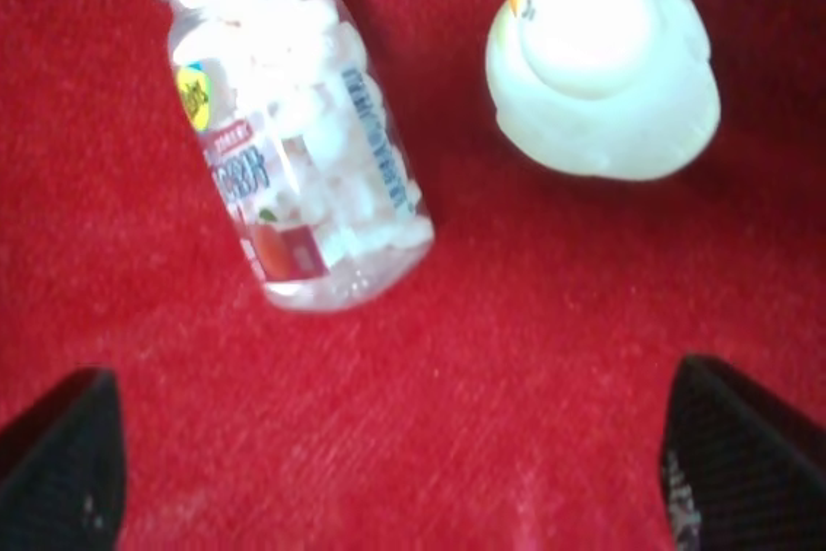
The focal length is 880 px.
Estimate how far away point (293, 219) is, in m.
0.17
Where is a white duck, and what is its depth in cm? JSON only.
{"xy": [603, 69], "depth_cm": 16.6}
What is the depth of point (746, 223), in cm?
20.9
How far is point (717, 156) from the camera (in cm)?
20.7
